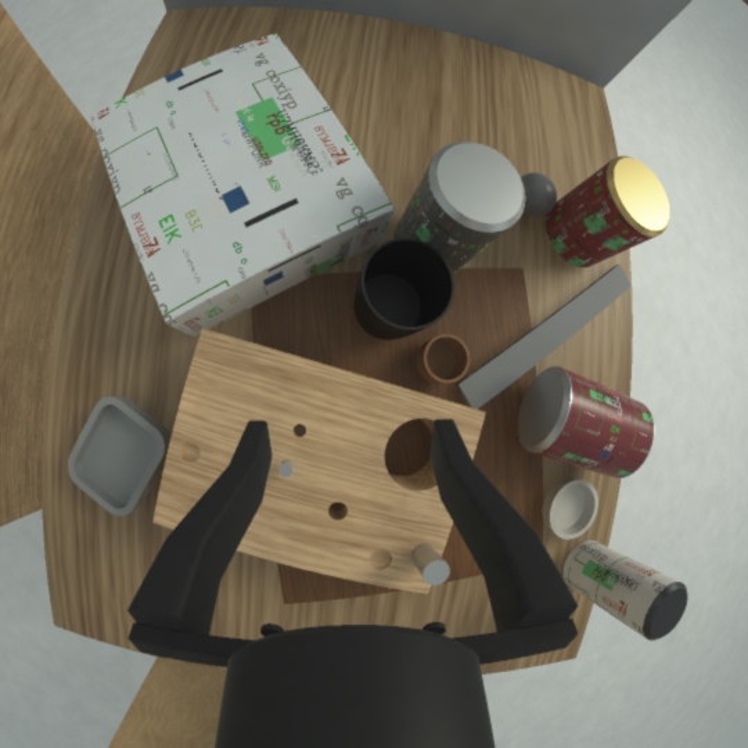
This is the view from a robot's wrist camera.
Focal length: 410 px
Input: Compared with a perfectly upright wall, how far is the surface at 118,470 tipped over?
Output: 90 degrees
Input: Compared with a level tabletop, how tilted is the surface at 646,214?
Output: 0 degrees
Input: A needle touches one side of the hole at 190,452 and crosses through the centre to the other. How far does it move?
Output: 0.6 in
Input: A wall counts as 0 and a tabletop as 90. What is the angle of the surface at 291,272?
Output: 0 degrees
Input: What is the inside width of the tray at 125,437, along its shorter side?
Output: 2.4 in
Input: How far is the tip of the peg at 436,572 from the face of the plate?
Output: 1.3 in
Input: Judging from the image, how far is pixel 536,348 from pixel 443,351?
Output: 3.5 in
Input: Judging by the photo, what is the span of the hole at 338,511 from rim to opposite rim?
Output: 0.5 in
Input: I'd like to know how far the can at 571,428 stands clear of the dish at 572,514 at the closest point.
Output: 0.5 in
